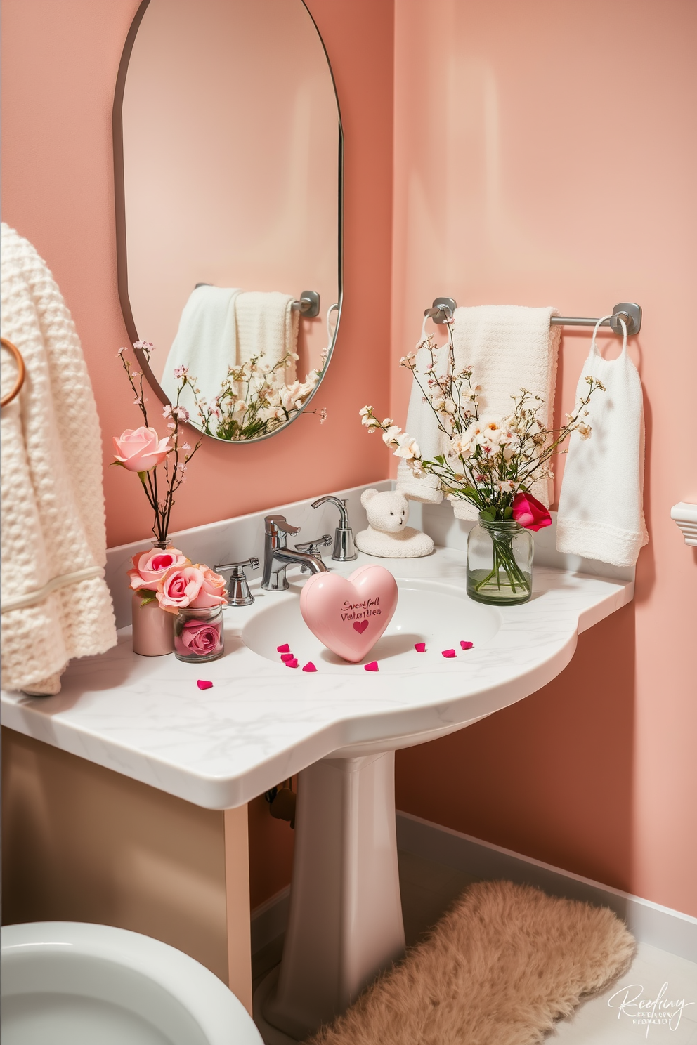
Question: Which would need a longer box to fit in, the sink basin @ <398, 638> or the pedestal sink @ <352, 812>?
Answer: The pedestal sink

Question: The white hanging towel @ <605, 466> or the white teddy bear figurine @ <390, 528>: which one's larger?
Answer: The white hanging towel

Question: What's the grasp width for the white teddy bear figurine @ <390, 528>?
Answer: 0.11 metres

Question: Could a parallel gripper set to 0.07 metres close around the white hanging towel @ <605, 466>?
Answer: No

